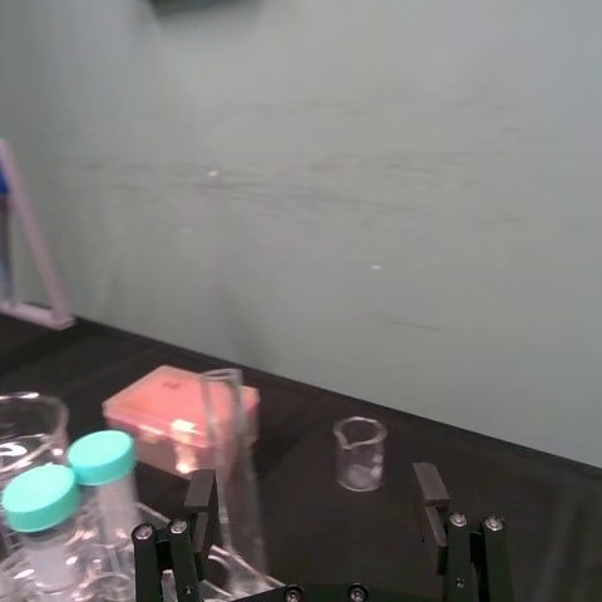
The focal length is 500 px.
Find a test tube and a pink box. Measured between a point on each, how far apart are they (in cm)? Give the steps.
Test tube: pixel (103, 454), depth ≈ 26.8 cm
Pink box: pixel (162, 410), depth ≈ 43.4 cm
Offset across the image ≈ 1.3 cm
Depth offset = 43.4 - 26.8 = 16.6 cm
Straight-line distance = √(offset across the image² + depth offset²) = √(1.3² + 16.6²) = 16.7 cm
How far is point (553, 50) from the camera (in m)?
0.567
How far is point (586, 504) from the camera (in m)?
0.384
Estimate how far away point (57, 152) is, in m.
1.125
